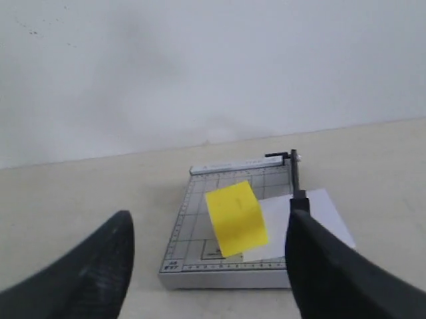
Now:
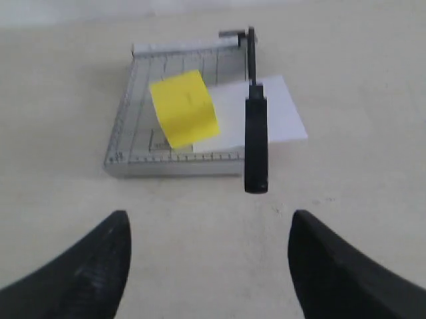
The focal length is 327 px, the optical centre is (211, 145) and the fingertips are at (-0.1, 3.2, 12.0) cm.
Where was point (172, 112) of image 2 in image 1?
[225, 216]
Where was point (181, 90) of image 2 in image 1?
[232, 196]
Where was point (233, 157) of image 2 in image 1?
[282, 266]
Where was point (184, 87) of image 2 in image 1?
[234, 194]
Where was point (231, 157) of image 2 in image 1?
[281, 266]
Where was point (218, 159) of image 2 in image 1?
[268, 268]
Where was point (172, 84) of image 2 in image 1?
[224, 192]
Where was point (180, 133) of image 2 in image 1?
[232, 239]
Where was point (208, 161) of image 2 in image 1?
[257, 270]
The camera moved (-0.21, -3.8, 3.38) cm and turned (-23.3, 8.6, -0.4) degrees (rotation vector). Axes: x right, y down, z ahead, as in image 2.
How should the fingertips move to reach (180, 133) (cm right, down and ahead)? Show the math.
In image 1: (232, 239)
Lens distortion: small
Corrected for the turn = (232, 239) rotated by (23.3, -8.6, 0.4) degrees = (182, 103)
Shift in y = 103 − 133 = -30 px
Pixels from centre = 103 − 145 = -42 px
Depth = (focal length × move down − pixels from centre × move ahead) / shift = (327 × (-3.8) − (-42) × 3.38) / (-30) = (-1242.6 − (-141.96)) / (-30) = -1100.64 / (-30) = 36.7 cm
Right of the camera = (x − centre x) × depth / focal length = (180 − 211) × 36.7 / 327 = -3.5 cm
Down from the camera = (y − centre y) × depth / focal length = (133 − 145) × 36.7 / 327 = -1.3 cm
Offset = (right, down, depth) − fingertips = (-3.5, -1.3, 36.7) − (-0.1, 3.2, 12.0) = (-3.4, -4.5, 24.7) cm
Is that point where the fingertips would close? no
